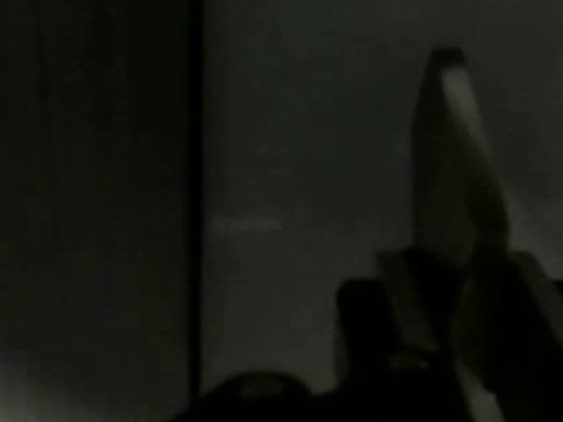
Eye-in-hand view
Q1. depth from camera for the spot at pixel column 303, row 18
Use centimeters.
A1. 15.1 centimeters

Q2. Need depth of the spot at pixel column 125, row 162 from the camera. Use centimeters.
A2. 15.5 centimeters

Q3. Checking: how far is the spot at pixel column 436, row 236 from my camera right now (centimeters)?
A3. 16.3 centimeters

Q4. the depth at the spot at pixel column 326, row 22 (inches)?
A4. 6.0 inches

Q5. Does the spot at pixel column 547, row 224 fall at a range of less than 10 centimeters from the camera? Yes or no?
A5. no

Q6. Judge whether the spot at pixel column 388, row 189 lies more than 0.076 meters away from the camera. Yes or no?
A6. yes

